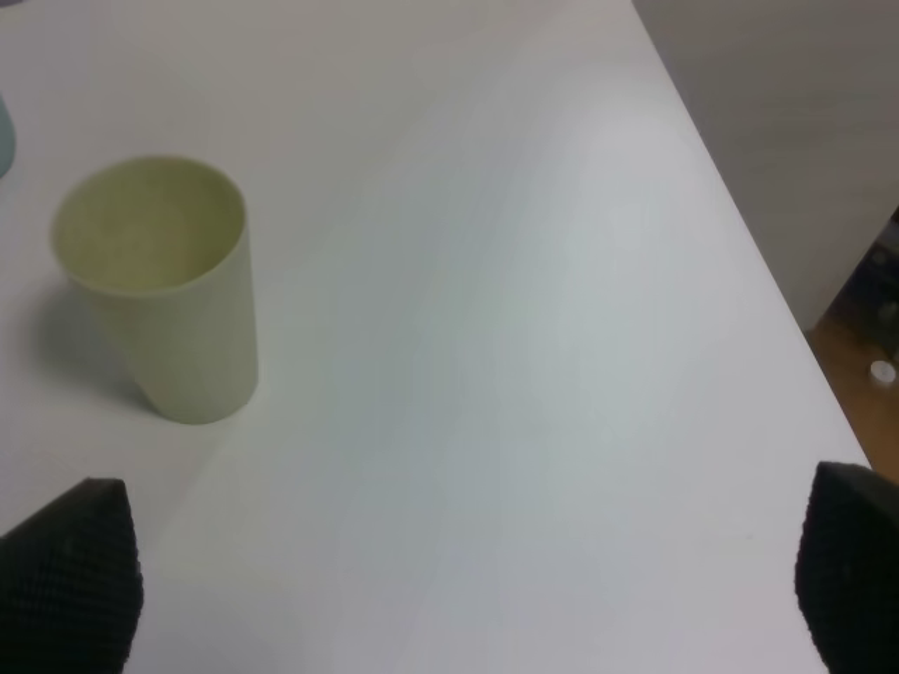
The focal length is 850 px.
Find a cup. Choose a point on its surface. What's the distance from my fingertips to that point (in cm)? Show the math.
Where the fingertips would meet: pixel (470, 550), depth ≈ 12.0 cm
Cup: pixel (151, 238), depth ≈ 35.4 cm
Forward = object depth - fingertip depth = 35.4 - 12.0 = 23.4 cm
Right of the fingertips ≈ -12.6 cm
Down from the fingertips ≈ -7.1 cm
Straight-line distance = √(forward² + right² + down²) = √(23.4² + (-12.6)² + (-7.1)²) = 27.5 cm
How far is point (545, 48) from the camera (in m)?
0.597
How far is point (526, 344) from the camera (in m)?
0.435
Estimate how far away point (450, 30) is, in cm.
60.0
